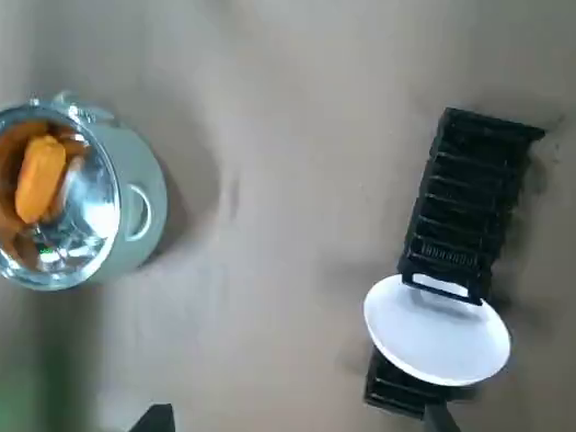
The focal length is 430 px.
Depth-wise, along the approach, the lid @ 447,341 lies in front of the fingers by 36.8 centimeters.
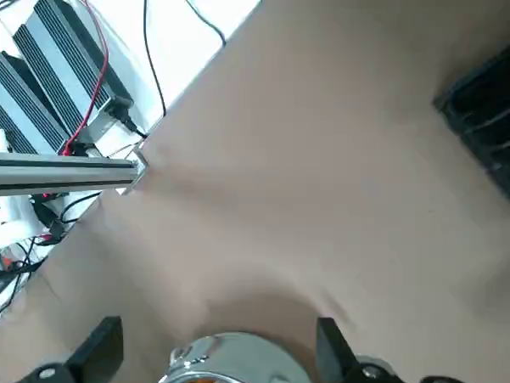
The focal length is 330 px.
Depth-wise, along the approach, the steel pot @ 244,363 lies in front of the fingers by 27.5 centimeters.
